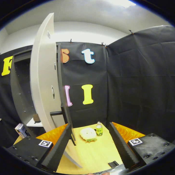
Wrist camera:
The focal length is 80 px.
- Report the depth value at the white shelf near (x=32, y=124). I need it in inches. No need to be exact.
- 18 in
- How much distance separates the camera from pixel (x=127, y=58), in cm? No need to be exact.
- 77 cm
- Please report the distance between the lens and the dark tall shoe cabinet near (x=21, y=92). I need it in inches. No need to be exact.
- 19 in
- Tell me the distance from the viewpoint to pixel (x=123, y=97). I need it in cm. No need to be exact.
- 90 cm
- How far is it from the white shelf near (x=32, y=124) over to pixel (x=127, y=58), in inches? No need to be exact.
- 46 in
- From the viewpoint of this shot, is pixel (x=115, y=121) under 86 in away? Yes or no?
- yes
